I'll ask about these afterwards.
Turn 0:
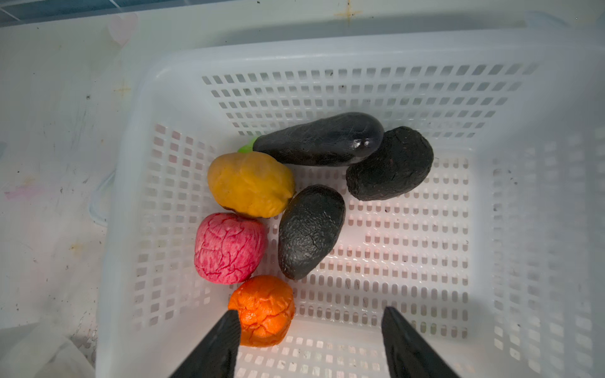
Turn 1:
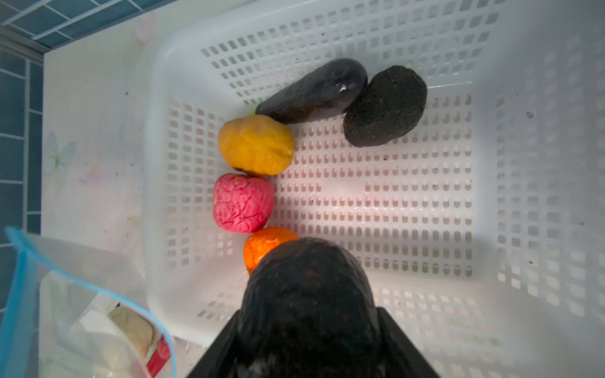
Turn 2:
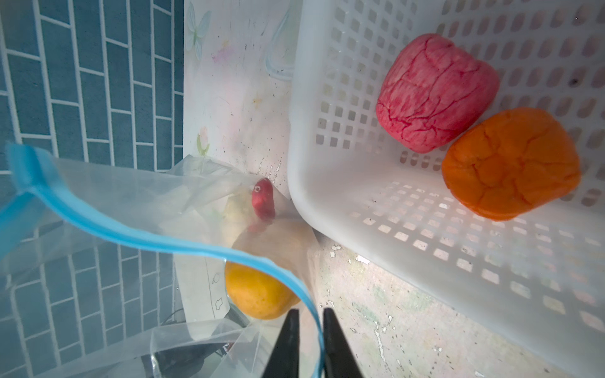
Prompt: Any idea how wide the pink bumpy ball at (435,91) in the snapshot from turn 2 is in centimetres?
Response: 6.2

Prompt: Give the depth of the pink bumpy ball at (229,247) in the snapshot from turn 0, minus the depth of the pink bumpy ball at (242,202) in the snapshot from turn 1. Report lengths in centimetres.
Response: -3.1

